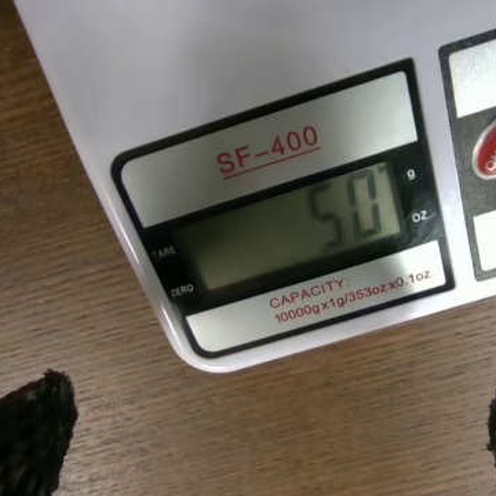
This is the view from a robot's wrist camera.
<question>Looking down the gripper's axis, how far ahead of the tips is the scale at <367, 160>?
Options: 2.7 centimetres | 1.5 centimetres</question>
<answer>2.7 centimetres</answer>
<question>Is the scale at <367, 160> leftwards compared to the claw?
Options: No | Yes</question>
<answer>No</answer>
